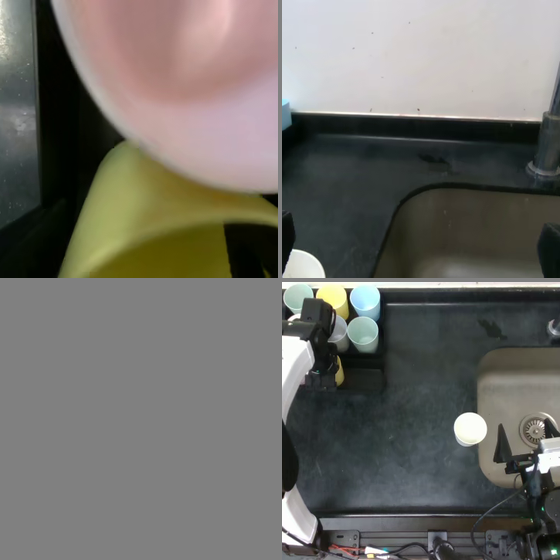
left or right of the jaws: the white cup @ (306, 265)
A: left
B: right
-> A
how far away is the white cup @ (306, 265) from the camera in this shot
A: 179 cm
B: 82 cm
C: 38 cm
D: 17 cm
-> D
